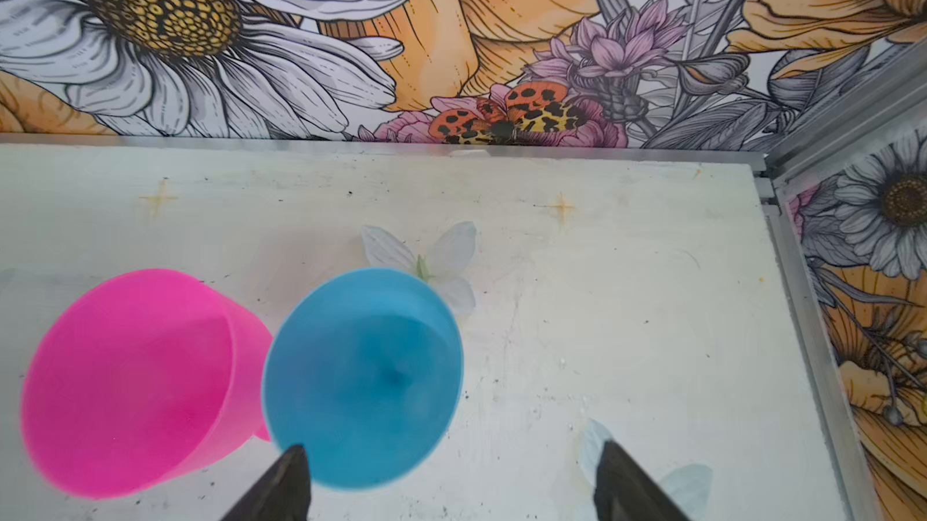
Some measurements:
Tell the distance of the fingers tips to the wallpaper located at column 562, row 10.
[1] 0.151 metres
[2] 0.280 metres
[2]
